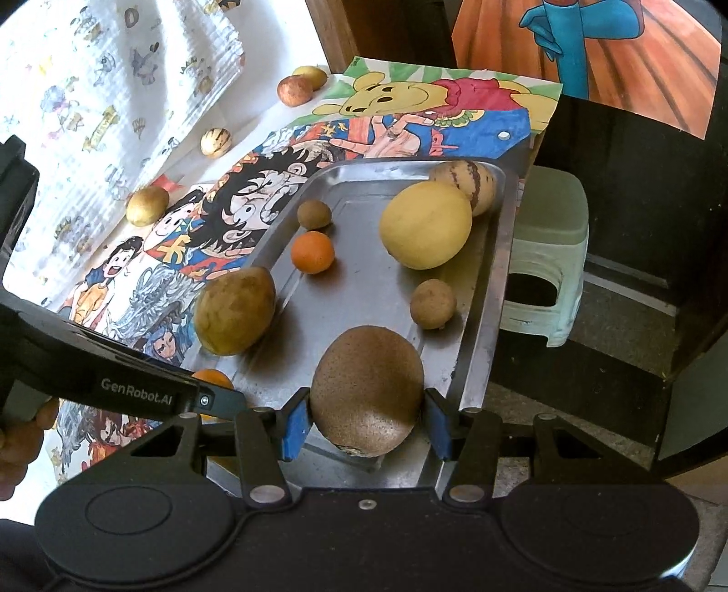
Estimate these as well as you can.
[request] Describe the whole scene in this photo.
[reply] A black gripper with blue pads holds a large brown round object over a metal tray with several fruit-like objects on it. The tray rests on a surface covered with colorful cartoon pictures, with more fruit-like objects scattered nearby. A pale green stool stands on the floor to the right, and a white cloth with printed drawings is at the upper left.
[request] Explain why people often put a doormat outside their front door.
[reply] It lets people wipe dirt and water off their shoes before they come inside.
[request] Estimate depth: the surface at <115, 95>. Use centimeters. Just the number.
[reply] 29.5
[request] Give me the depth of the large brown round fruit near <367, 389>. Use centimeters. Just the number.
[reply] 11.8
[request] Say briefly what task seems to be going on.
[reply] Picking up or placing fruit-like objects on a tray
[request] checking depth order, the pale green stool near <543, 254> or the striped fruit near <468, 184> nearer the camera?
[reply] striped fruit
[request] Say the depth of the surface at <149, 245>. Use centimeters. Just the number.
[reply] 37.8
